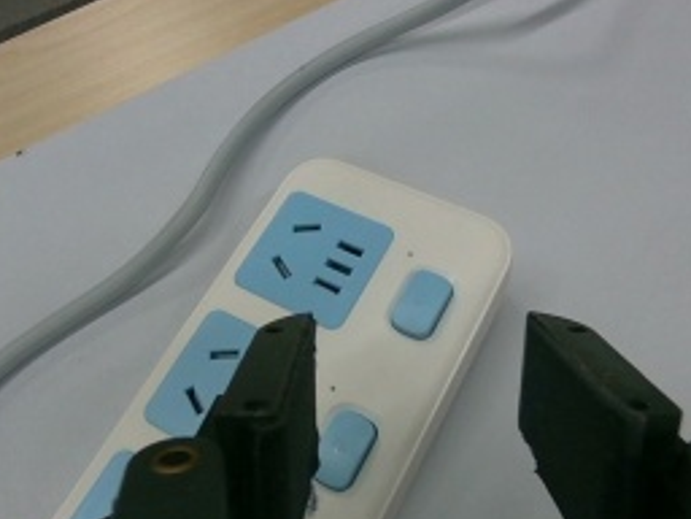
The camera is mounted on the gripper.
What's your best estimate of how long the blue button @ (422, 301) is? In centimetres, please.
About 1.8 centimetres

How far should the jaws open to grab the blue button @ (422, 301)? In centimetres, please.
About 1.1 centimetres

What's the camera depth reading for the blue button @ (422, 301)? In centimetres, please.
About 15.3 centimetres

